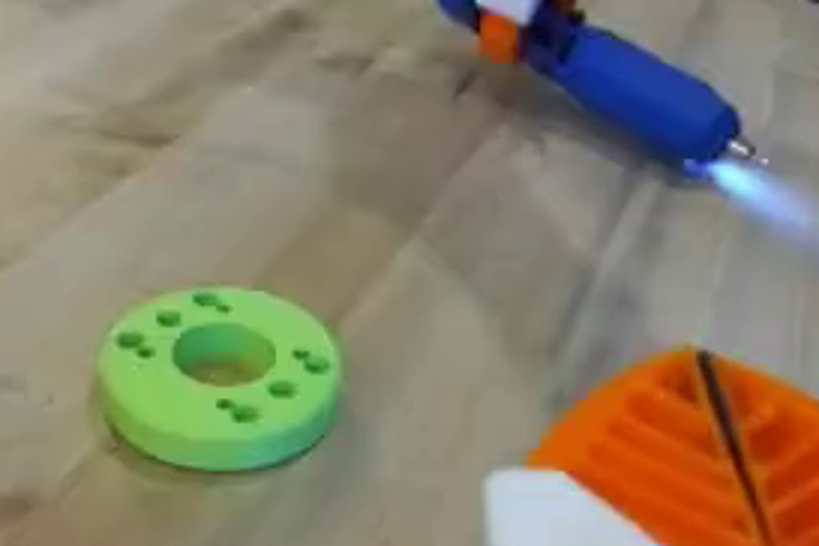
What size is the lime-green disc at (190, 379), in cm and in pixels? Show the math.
True span ≈ 8.5 cm
Endpoints: (100, 379), (340, 379)
Span in pixels = 340 - 100 = 240 px
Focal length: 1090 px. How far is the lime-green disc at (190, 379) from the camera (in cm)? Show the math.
Distance from the camera = focal length * true span / span in pixels = 1090 * 8.5 / 240 = 38.6 cm
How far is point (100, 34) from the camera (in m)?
0.653
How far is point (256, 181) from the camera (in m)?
0.545
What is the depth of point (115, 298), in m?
0.454
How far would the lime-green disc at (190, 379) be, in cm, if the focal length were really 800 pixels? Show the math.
Distance from the camera = focal length * true span / span in pixels = 800 * 8.5 / 240 = 28.3 cm
